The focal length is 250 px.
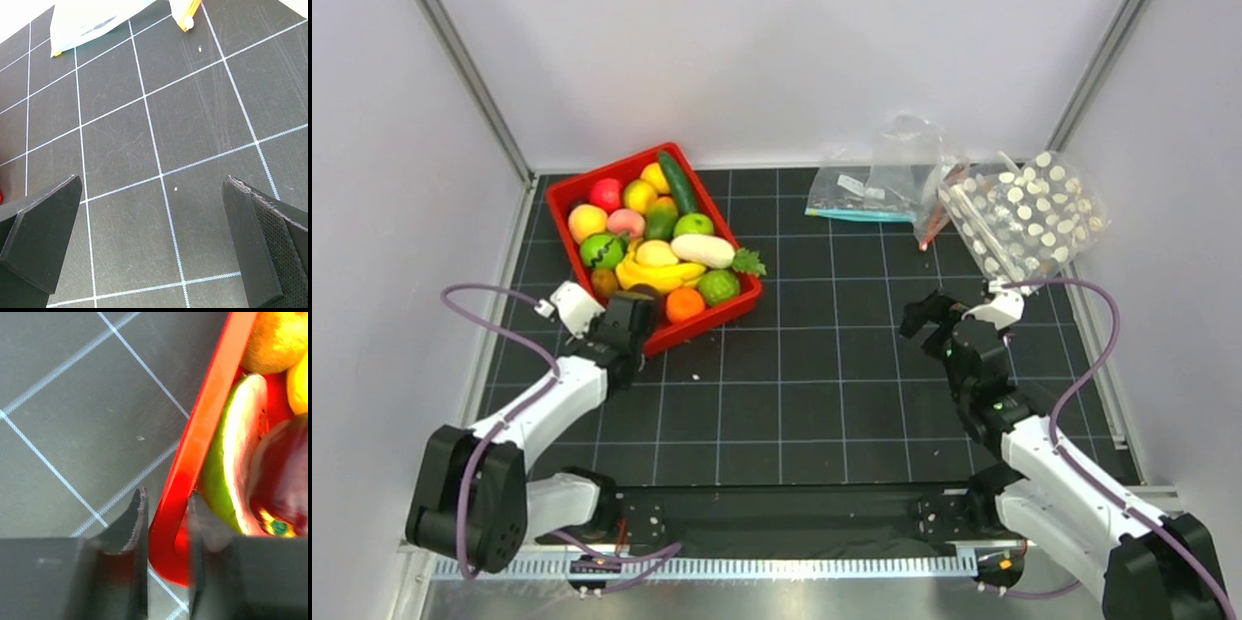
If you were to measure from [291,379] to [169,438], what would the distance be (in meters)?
0.10

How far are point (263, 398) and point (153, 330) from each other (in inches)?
4.22

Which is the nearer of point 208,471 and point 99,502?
point 208,471

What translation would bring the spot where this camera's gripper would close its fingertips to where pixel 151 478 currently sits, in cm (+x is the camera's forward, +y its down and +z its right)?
(5.5, -0.9, -1.1)

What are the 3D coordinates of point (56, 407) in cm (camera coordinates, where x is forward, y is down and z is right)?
(19.9, -4.5, -7.5)

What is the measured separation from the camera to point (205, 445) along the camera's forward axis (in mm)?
128

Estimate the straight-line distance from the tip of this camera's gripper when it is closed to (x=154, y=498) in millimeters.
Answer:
56

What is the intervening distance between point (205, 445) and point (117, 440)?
0.09m

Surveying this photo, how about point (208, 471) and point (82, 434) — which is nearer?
point (208, 471)

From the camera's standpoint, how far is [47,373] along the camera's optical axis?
0.656ft

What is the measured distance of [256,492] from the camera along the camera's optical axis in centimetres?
14.1

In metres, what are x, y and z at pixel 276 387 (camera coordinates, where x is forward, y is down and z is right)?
(0.191, -0.062, 0.097)

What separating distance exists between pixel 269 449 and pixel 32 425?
6.70 inches

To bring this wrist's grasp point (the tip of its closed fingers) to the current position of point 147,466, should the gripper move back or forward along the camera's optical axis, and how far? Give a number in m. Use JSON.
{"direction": "forward", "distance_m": 0.055}

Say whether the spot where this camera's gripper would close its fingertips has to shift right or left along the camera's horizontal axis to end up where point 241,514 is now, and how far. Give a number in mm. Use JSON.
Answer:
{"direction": "right", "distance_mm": 40}

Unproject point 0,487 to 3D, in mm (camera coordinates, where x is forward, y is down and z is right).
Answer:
(194, 16, -113)

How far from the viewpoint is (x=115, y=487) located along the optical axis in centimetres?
20.1

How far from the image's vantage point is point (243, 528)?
136 mm

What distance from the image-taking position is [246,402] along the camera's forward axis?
5.97 inches

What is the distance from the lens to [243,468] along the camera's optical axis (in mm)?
151

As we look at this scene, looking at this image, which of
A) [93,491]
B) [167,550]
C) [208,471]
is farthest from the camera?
[93,491]

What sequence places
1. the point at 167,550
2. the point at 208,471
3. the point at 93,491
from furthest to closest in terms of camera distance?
the point at 93,491
the point at 208,471
the point at 167,550

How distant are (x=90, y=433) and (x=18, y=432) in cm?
5.2

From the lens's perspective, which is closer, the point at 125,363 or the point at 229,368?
the point at 229,368

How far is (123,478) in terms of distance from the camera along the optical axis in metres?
0.20

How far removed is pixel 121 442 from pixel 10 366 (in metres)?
0.10

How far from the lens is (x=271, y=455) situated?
142mm
